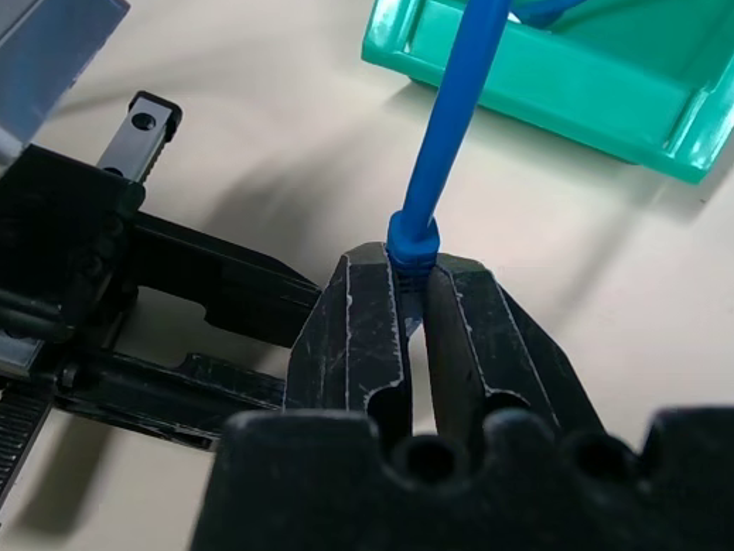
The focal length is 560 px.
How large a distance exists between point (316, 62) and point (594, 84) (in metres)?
0.100

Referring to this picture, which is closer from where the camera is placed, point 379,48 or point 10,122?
point 10,122

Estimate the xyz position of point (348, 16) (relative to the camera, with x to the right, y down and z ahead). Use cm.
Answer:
(-0.8, -10.3, 22.1)

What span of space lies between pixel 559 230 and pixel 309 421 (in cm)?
14.1

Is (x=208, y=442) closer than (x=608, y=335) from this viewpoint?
Yes

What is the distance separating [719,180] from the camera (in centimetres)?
19.2

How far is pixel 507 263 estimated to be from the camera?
0.571ft

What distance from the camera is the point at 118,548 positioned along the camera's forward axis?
130mm

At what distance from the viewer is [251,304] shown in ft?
0.476

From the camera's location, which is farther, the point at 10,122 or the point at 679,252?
the point at 679,252

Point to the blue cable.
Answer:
(464, 113)

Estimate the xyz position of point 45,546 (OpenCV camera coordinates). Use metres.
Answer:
(-0.073, 0.062, 0.129)

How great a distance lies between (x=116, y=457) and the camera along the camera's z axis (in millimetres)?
140

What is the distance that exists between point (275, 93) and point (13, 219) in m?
0.111

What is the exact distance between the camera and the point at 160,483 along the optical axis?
5.40 inches

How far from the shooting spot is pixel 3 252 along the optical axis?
0.344ft

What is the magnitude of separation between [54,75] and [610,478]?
9.7 centimetres

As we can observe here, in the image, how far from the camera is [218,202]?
176mm
